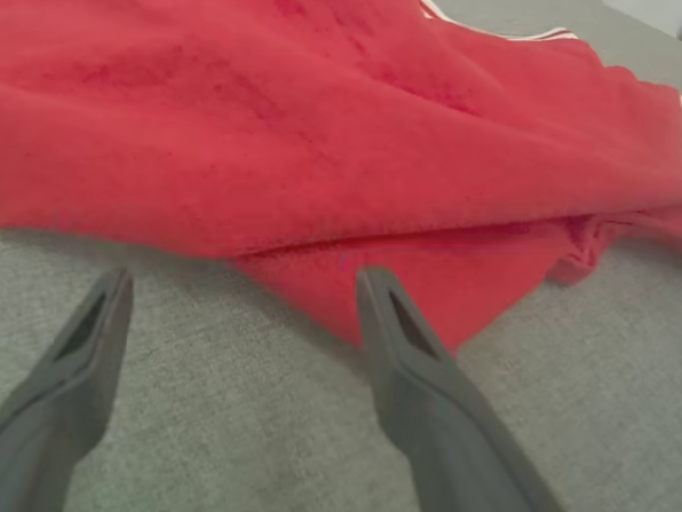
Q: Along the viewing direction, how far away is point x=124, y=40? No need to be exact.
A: 17 centimetres
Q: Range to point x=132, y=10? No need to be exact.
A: 18 centimetres
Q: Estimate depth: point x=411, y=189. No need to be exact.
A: 16 centimetres
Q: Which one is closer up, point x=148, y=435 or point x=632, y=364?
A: point x=148, y=435
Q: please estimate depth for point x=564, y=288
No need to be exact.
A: 21 centimetres
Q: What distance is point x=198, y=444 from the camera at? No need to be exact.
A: 12 centimetres
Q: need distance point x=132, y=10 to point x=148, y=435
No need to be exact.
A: 14 centimetres
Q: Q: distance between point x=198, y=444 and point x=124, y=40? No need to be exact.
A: 13 centimetres
